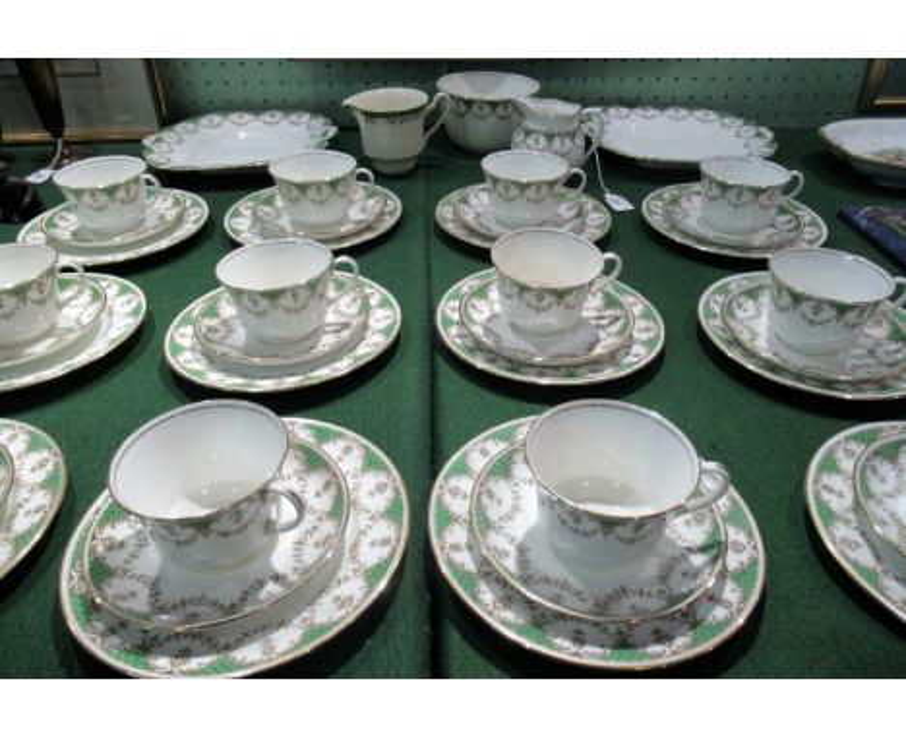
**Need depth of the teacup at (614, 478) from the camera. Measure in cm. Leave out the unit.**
52.5

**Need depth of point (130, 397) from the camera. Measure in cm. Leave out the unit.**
61.5

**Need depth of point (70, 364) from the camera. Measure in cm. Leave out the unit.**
62.0

